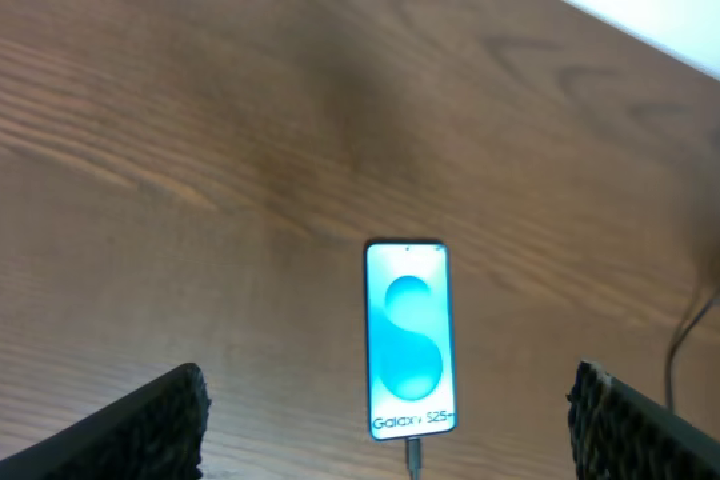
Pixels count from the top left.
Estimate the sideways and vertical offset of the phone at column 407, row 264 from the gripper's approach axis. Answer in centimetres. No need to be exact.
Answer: The gripper should go 1 cm right and 11 cm down.
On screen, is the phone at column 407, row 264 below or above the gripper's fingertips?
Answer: The phone at column 407, row 264 appears above the gripper's fingertips in the image.
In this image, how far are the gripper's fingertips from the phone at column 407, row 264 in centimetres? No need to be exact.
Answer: It measures 27 cm.
